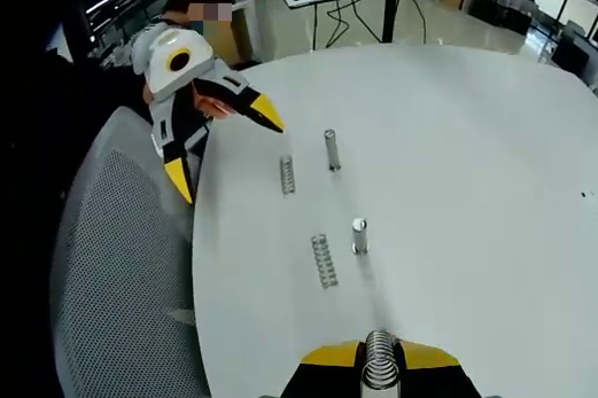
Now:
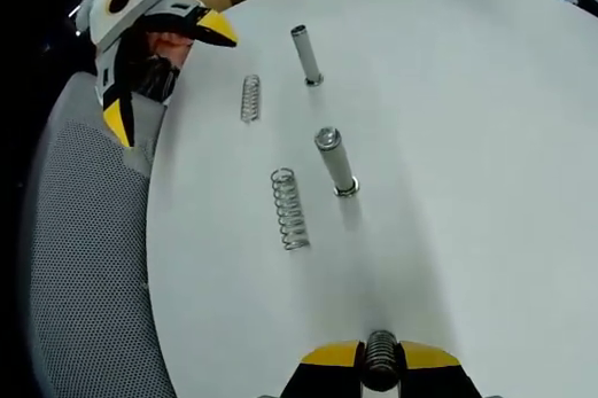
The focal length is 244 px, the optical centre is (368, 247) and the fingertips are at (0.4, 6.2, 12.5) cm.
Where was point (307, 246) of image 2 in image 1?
[336, 285]
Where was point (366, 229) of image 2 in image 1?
[376, 276]
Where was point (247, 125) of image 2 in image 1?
[284, 196]
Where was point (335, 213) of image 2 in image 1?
[354, 265]
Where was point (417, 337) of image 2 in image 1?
[416, 341]
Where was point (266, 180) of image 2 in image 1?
[305, 241]
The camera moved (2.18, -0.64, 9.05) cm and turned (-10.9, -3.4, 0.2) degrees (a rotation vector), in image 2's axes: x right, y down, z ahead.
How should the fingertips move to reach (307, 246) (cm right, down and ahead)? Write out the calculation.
Same point in image 1: (336, 285)
Lens distortion: small
Without the rotation = (336, 285) rotated by (10.9, 3.4, -0.2) degrees = (351, 238)
Disparity in x = 351 - 307 = 44 px
Pixels from centre = 351 - 368 = -17 px
Depth = (focal length · move right - pixels from centre · move ahead) / disparity = (244 · 2.18 - (-17) · 9.05) / 44 = (531.92 - (-153.85)) / 44 = 685.77 / 44 = 15.6 cm
Right of the camera = (x - centre x) · depth / focal length = (307 - 368) · 15.6 / 244 = -3.9 cm
Down from the camera = (y - centre y) · depth / focal length = (246 - 247) · 15.6 / 244 = -0.1 cm
From the fingertips = (right, down, depth) - fingertips = (-3.9, -0.1, 15.6) - (0.4, 6.2, 12.5) = (-4.3, -6.3, 3.1) cm
Is that point where the fingertips would close? no
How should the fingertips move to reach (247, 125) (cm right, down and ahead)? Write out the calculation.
Same point in image 1: (284, 196)
Lens distortion: too large to triangulate
Depth by eye ≈ 17.6 cm
Right of the camera ≈ -10.7 cm
Down from the camera ≈ -10.7 cm
From the fingertips = (right, down, depth) - fingertips = (-10.7, -10.7, 17.6) - (0.4, 6.2, 12.5) = (-11.1, -16.9, 5.1) cm
Is that point where the fingertips would close? no
